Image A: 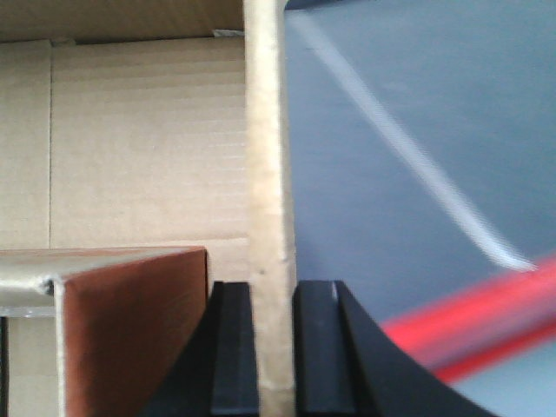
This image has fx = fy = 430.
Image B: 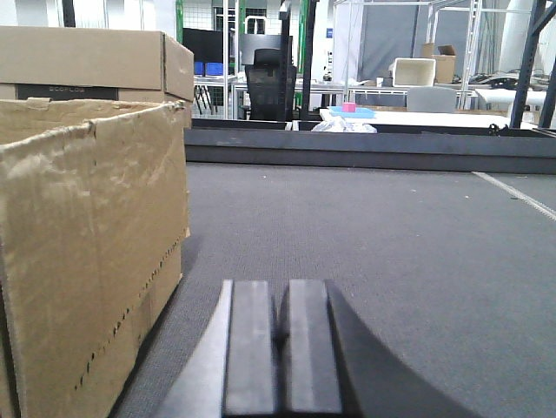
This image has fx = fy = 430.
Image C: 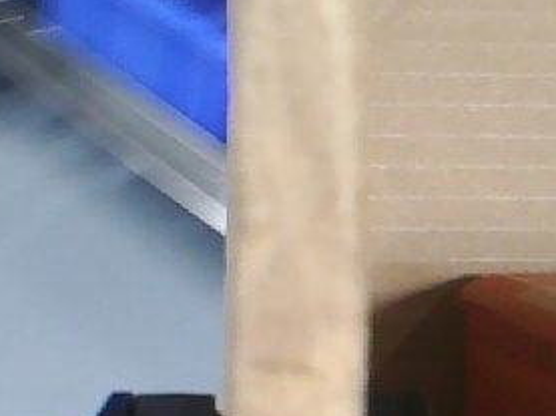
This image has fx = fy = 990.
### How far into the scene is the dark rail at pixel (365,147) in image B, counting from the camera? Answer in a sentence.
The dark rail at pixel (365,147) in image B appears at a camera distance of 103.6 cm.

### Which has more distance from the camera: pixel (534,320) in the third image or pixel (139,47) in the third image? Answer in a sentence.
Comparing pixel (534,320) in the third image and pixel (139,47) in the third image, the more distant object is pixel (139,47) in the third image.

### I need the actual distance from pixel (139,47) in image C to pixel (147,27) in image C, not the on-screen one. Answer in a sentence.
The direct distance between pixel (139,47) in image C and pixel (147,27) in image C works out to 2.8 cm.

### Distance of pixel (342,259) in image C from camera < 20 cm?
yep

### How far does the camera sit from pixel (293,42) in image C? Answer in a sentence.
Pixel (293,42) in image C has a depth from the camera of 8.2 cm.

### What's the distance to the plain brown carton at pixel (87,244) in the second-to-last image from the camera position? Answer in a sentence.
Looking through the camera, the plain brown carton at pixel (87,244) in the second-to-last image is about 23.0 cm away.

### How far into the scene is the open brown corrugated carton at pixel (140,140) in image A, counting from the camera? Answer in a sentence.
The camera depth at the open brown corrugated carton at pixel (140,140) in image A is 28.9 cm.

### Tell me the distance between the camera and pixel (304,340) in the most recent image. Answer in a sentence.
The distance between the lens and pixel (304,340) in the most recent image is 8.3 cm.

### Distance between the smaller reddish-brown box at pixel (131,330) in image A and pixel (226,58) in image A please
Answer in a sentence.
Measured in 3D, the distance from the smaller reddish-brown box at pixel (131,330) in image A to pixel (226,58) in image A is 20.1 cm.

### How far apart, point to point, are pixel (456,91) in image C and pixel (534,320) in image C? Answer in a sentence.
From pixel (456,91) in image C to pixel (534,320) in image C it is 10.7 cm.

